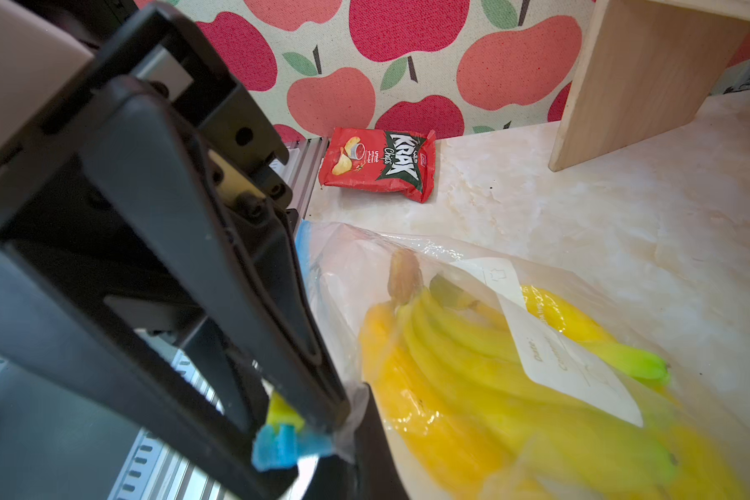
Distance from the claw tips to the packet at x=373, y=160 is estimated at 42.4 centimeters.
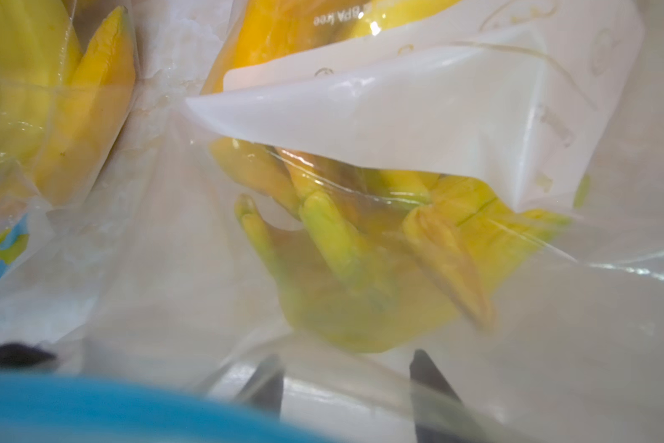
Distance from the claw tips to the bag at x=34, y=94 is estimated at 26.0 centimeters.
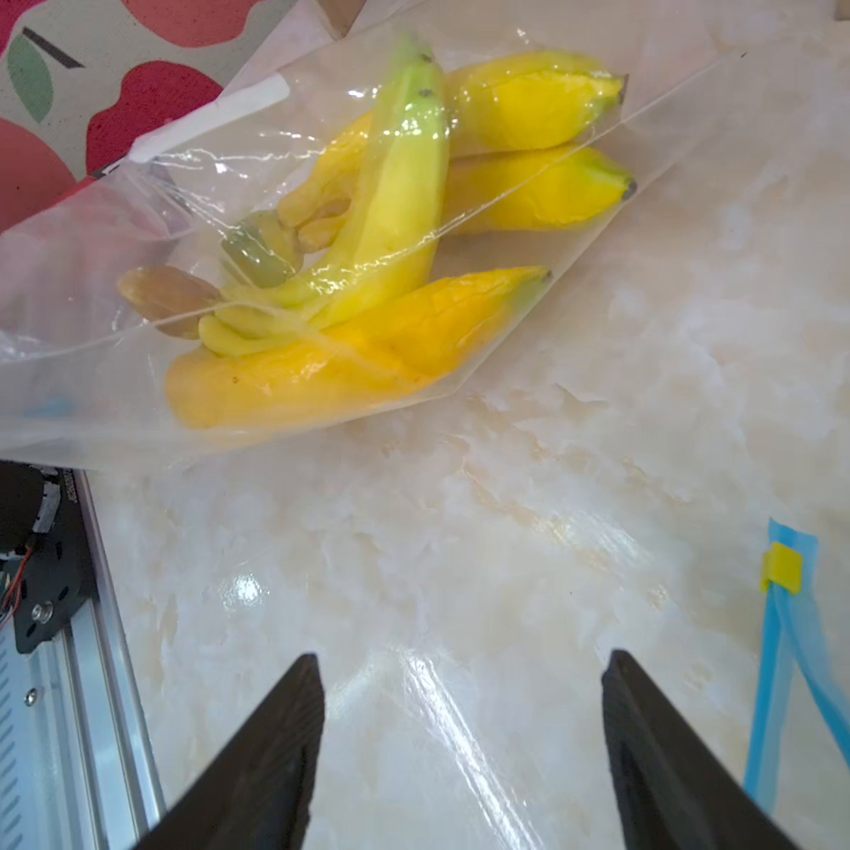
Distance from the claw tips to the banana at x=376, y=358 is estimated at 11.8 centimeters.
